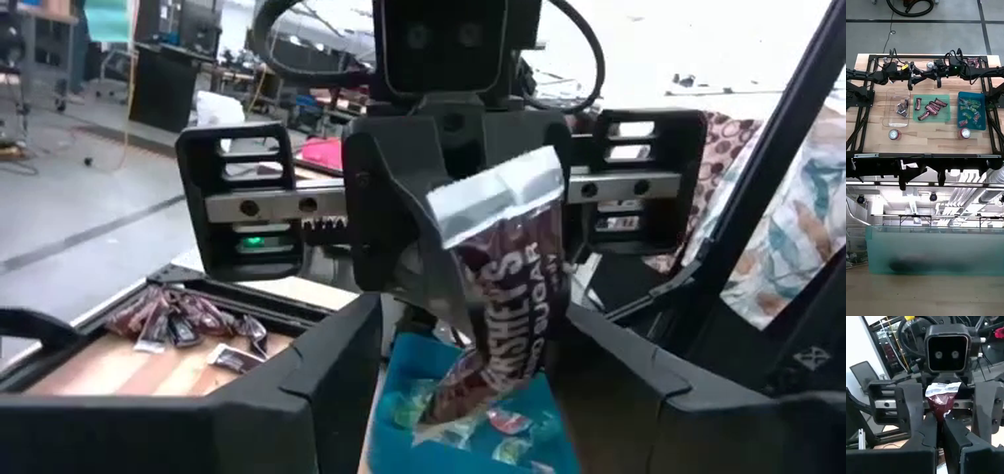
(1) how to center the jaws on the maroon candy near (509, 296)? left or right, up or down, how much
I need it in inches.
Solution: I'd say 0.2 inches right and 0.8 inches up.
